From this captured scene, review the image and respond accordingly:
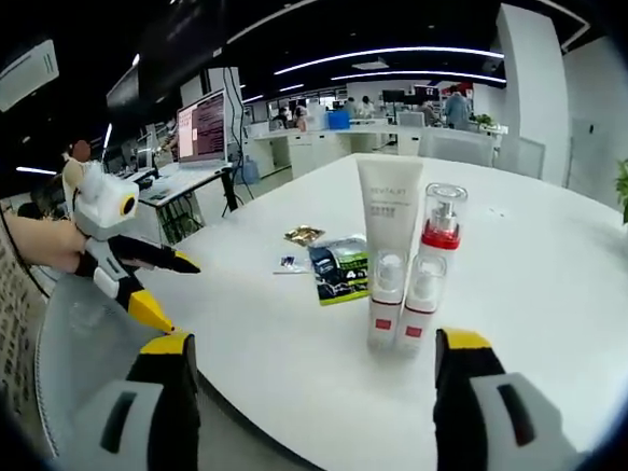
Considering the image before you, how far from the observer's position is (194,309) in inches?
12.11

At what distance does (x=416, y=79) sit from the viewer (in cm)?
408.3

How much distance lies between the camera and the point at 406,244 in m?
0.207

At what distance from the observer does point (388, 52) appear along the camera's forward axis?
3.386 meters

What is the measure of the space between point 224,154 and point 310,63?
479.9 cm

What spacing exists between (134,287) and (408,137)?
2420 mm

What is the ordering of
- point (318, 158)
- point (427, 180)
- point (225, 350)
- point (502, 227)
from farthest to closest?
point (318, 158)
point (427, 180)
point (502, 227)
point (225, 350)

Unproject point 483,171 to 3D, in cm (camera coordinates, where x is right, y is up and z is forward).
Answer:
(71.4, 26.7, 73.4)

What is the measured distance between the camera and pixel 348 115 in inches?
105.42

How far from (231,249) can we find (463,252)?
456mm

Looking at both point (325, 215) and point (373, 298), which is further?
point (325, 215)

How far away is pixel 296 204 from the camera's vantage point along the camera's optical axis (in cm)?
62.2

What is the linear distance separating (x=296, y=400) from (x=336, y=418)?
4.5 cm

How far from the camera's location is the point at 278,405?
0.177m

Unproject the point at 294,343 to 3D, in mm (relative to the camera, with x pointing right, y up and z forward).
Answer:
(-23, -128, 247)

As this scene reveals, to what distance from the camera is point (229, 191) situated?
81.1 centimetres

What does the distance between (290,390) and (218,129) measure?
2.144 ft

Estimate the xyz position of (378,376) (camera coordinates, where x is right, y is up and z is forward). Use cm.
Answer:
(6.6, -14.5, 19.3)

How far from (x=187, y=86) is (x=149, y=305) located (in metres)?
4.934

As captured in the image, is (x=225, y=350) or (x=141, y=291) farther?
(x=225, y=350)

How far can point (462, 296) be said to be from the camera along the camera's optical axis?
25.8 cm

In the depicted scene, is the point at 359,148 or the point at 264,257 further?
the point at 359,148

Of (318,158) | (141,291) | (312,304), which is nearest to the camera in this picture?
(141,291)
